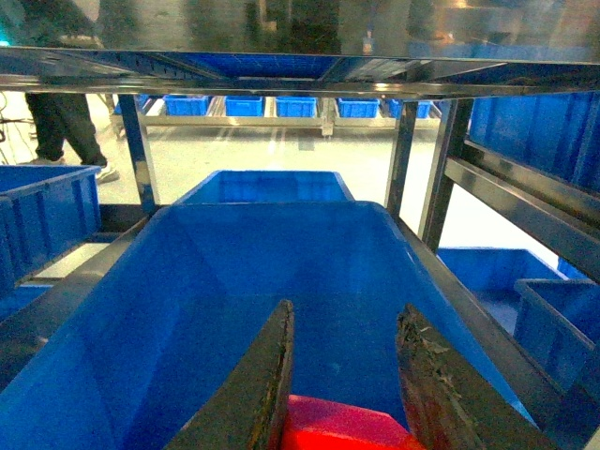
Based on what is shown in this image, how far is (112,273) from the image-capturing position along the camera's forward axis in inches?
14.84

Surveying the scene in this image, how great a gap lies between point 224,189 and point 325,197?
26.8 centimetres

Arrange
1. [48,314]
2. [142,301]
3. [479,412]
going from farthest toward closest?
1. [48,314]
2. [142,301]
3. [479,412]

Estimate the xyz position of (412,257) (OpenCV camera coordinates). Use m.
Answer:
(0.116, 0.026, 0.413)

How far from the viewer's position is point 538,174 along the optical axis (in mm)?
644

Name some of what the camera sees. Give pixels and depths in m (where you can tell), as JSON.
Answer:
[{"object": "smooth-walled blue box", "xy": [179, 309], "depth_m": 0.549}, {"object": "rail overhead", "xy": [281, 81]}, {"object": "red block", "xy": [337, 427], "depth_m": 0.075}]

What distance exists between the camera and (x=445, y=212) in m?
0.99

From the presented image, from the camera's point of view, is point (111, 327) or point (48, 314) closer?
point (111, 327)

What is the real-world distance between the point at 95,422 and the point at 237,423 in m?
0.34

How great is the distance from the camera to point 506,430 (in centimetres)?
6.2

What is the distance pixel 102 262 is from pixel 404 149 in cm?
73.3

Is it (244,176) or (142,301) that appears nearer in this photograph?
(142,301)

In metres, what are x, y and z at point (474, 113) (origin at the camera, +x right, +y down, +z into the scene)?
(0.397, -0.281, 0.882)

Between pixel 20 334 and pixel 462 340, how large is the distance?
566 mm

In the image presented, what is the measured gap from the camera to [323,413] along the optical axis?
0.265ft

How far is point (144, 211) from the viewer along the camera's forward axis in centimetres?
100.2

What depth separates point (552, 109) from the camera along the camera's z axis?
65.3 cm

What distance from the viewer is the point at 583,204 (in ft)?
1.76
